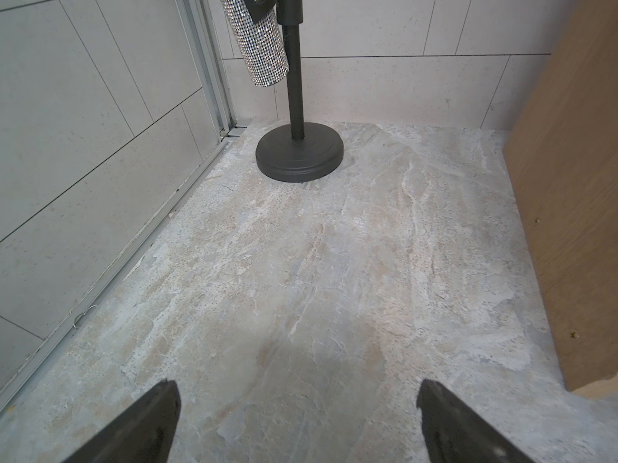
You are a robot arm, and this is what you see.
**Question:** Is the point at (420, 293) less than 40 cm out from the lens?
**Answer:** Yes.

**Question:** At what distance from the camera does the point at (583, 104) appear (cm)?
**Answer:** 19.5 cm.

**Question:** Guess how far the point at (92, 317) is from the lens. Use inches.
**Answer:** 8.0 in.

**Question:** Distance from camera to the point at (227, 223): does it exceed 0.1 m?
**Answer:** Yes.

